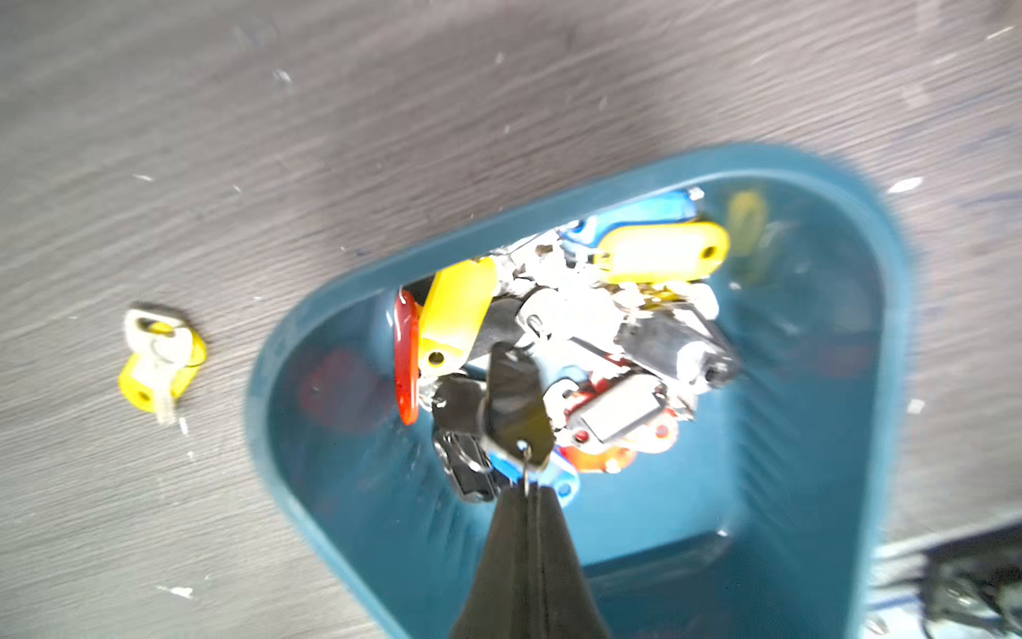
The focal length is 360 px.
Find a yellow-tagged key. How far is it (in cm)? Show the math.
Position in the image: (647, 254)
Endpoints: (594, 257), (728, 249)
Size in pixels = √((728 − 594)² + (257 − 249)²) = 134 px
Real size ≈ 4.7 cm
Distance from the camera = focal length × real size / size in pixels = 360 × 4.7 / 134 = 12.6 cm
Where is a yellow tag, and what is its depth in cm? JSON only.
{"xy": [136, 376], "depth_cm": 15.1}
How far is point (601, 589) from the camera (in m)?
0.213
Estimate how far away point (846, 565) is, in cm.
12.3
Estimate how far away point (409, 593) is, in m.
0.130
